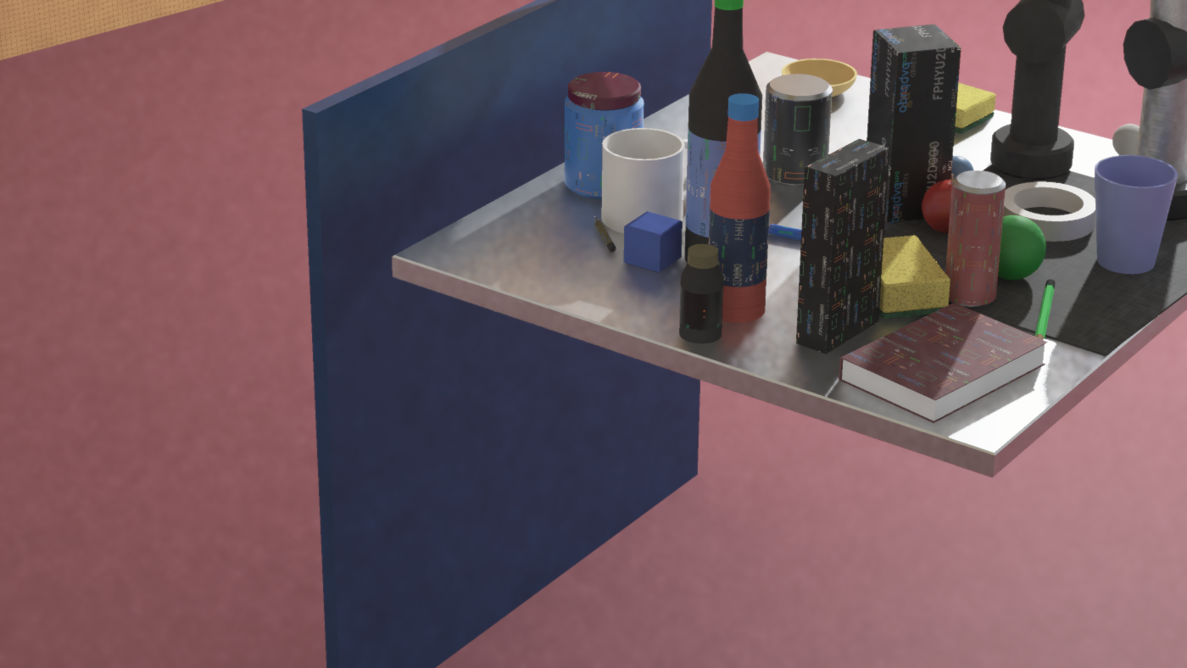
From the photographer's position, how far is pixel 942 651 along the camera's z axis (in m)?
3.34

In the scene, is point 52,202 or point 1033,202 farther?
point 52,202

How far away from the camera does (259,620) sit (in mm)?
3390

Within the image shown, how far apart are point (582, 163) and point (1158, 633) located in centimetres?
102.2

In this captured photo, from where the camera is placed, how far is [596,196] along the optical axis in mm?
2959

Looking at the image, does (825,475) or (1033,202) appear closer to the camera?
(1033,202)

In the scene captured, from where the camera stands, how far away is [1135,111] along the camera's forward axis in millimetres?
4932

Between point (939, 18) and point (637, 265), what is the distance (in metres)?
2.69

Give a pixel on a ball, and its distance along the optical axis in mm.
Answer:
[1020,247], 2745 mm

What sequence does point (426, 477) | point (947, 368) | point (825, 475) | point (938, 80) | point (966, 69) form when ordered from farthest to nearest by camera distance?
point (966, 69) → point (825, 475) → point (426, 477) → point (938, 80) → point (947, 368)

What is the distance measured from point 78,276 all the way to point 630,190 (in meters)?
1.66

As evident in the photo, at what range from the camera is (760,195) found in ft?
8.67

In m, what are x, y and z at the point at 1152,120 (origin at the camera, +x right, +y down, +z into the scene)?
(0.607, -0.232, 2.897)

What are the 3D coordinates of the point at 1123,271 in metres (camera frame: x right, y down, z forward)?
(0.557, -0.065, 2.802)

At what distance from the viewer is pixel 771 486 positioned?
3.70 meters

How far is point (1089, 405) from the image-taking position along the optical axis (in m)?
3.92

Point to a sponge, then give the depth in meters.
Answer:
(911, 280), 2.696 meters

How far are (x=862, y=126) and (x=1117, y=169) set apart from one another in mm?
419

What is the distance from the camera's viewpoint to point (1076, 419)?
12.736 feet
